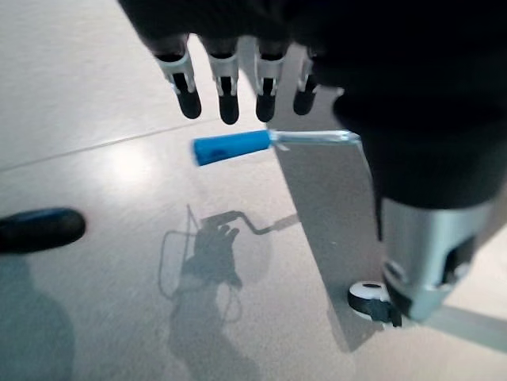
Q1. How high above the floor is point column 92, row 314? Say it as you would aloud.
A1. Zero centimetres

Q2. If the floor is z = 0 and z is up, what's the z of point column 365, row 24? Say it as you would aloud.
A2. Forty-eight centimetres

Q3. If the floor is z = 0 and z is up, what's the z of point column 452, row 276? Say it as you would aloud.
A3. Forty-three centimetres

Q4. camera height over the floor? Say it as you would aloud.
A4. Fifty-two centimetres

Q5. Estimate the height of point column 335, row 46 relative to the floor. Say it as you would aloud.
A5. Forty-seven centimetres

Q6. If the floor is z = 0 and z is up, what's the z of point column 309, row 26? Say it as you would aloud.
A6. Forty-seven centimetres

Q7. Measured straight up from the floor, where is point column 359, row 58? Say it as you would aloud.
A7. Forty-eight centimetres

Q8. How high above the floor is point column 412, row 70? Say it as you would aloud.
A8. Forty-eight centimetres

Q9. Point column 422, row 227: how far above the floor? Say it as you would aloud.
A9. Forty-five centimetres

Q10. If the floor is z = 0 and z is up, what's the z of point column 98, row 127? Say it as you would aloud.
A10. Zero centimetres

